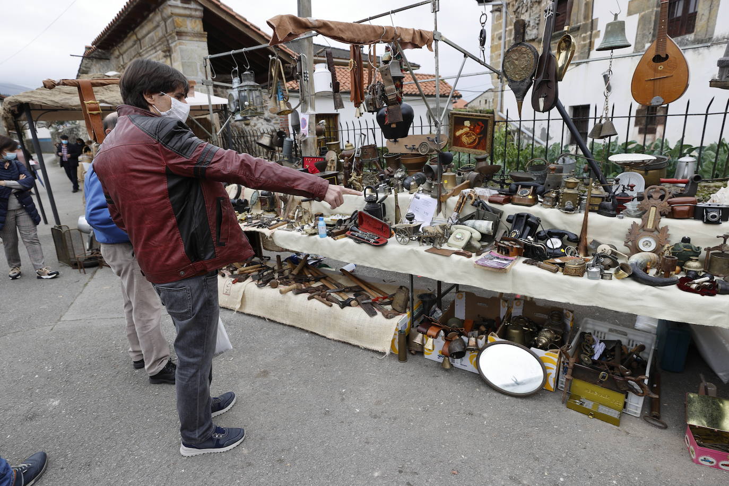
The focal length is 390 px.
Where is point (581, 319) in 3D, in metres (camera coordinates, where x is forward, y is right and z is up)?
(3.63, 2.00, -0.71)

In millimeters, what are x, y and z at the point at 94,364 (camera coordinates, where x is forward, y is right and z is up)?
(3432, -2357, -1062)

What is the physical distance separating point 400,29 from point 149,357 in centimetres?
355

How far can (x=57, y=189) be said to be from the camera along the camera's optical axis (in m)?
15.2

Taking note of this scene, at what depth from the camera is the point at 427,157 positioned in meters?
4.11

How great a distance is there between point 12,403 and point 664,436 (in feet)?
14.7

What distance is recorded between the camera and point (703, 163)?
5719 mm

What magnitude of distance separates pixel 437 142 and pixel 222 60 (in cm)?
924

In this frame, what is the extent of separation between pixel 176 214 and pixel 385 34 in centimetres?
265

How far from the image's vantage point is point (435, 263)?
9.82 feet

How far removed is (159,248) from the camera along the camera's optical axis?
186cm

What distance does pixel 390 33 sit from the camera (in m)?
3.54

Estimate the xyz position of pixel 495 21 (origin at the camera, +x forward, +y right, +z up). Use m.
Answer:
(12.59, 4.20, 7.08)

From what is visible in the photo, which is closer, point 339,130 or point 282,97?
point 282,97

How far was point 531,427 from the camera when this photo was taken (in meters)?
2.50

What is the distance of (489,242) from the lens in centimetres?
322

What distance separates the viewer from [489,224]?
3.14 m

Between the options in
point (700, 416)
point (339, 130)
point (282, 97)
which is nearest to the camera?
point (700, 416)

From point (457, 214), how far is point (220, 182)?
2175 millimetres

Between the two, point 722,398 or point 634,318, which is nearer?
point 722,398

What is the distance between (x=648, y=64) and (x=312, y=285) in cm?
362

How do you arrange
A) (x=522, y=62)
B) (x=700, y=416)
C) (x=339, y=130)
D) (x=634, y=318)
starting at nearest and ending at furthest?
(x=700, y=416) < (x=522, y=62) < (x=634, y=318) < (x=339, y=130)
